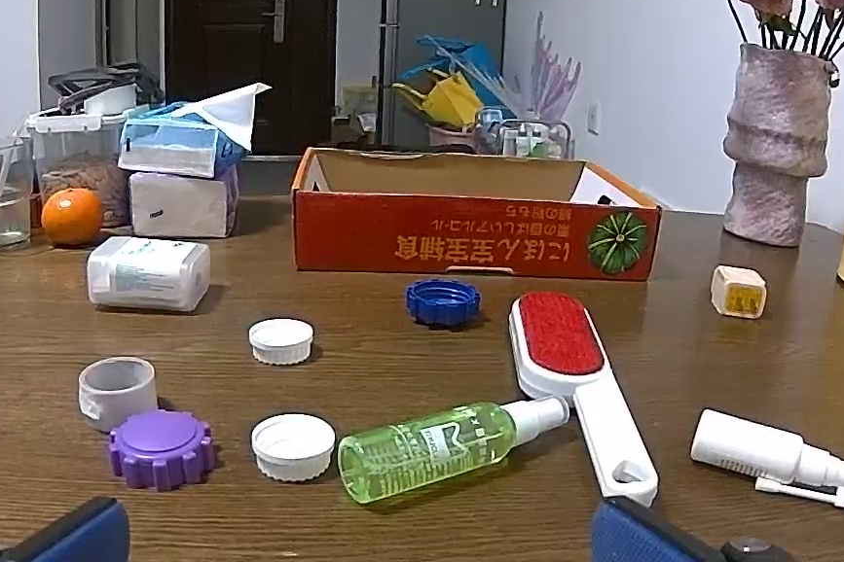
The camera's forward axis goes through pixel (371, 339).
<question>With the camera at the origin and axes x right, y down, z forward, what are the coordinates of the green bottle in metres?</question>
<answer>(0.010, 0.063, 0.325)</answer>
